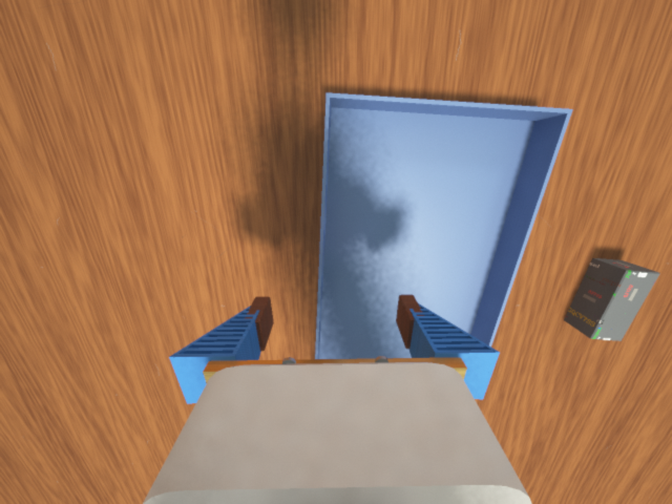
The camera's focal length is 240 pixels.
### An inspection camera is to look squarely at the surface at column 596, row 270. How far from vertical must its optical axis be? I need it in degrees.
90

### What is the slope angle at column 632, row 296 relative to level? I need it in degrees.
0

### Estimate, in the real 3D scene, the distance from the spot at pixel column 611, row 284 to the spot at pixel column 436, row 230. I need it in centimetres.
14

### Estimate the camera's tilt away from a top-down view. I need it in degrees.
20

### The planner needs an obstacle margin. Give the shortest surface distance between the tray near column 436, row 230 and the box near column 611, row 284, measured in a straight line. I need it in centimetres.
8

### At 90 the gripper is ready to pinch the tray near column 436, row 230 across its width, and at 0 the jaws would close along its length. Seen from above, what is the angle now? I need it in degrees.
86

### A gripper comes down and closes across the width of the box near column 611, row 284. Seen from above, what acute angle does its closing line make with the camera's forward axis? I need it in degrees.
86

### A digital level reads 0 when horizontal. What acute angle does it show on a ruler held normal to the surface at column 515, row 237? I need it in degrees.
0

